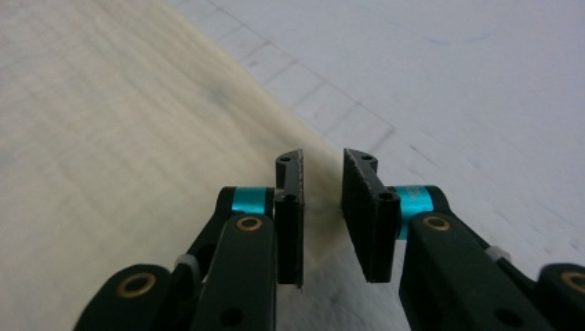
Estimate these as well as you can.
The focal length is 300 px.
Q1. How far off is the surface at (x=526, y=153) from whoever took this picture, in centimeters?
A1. 12.6 centimeters

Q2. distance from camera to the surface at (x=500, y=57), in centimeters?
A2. 15.4 centimeters

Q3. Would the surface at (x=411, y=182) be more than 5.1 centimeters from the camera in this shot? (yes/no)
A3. Yes

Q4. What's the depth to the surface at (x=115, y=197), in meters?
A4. 0.111 meters

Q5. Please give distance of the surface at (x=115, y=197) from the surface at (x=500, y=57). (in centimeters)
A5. 19.2 centimeters

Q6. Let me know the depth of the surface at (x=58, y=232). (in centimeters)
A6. 10.5 centimeters

